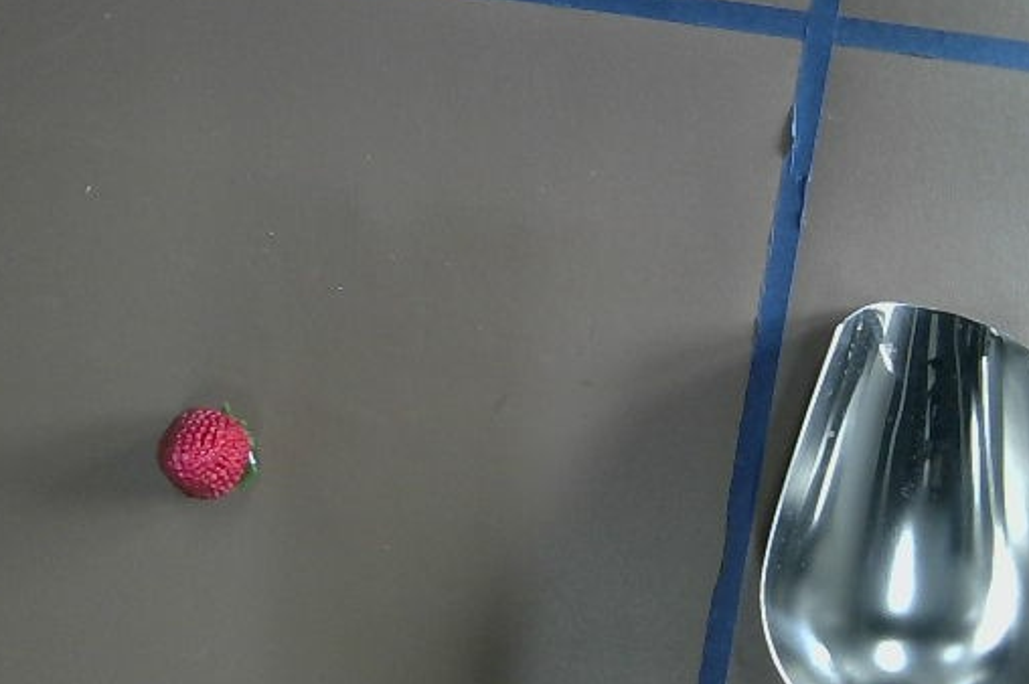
| the strawberry span across | 1.3 inches |
| dist the steel scoop located at (912, 525) to the strawberry located at (209, 450) | 9.5 inches |
